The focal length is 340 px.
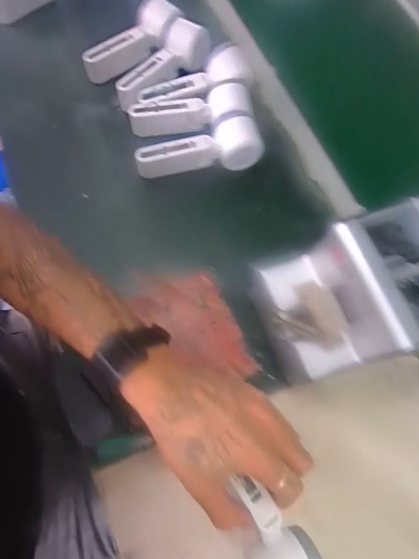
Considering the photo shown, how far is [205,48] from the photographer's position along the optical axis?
0.498m

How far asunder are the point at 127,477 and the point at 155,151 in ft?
1.273

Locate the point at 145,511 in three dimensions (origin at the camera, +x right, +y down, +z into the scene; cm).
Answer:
(-6.8, 24.3, 33.6)

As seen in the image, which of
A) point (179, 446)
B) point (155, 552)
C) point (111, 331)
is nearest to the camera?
point (179, 446)

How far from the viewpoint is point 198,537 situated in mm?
328

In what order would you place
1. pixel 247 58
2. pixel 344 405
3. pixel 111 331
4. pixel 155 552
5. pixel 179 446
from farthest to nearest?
pixel 247 58 > pixel 344 405 > pixel 155 552 > pixel 111 331 > pixel 179 446

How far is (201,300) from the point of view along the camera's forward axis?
1.261 feet

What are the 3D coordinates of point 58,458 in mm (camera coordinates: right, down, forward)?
(-217, 257, 453)

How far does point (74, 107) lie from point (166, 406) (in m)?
0.442

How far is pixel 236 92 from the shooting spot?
0.483 meters

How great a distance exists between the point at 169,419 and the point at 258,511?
107 millimetres

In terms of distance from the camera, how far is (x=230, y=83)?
0.473 meters

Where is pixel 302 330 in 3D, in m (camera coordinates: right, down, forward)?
(0.091, 0.053, 0.345)

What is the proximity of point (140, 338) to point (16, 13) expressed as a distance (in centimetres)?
56.5

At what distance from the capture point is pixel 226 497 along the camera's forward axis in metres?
0.253

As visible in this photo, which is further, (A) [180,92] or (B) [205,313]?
(A) [180,92]

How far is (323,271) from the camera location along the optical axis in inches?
14.56

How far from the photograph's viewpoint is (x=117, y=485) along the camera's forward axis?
1.122ft

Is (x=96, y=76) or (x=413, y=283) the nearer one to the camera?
(x=413, y=283)

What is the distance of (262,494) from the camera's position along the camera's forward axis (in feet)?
0.891

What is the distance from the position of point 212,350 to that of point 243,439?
14.0 centimetres

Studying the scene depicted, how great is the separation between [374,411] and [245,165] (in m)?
0.361

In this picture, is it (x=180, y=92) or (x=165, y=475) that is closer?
(x=165, y=475)
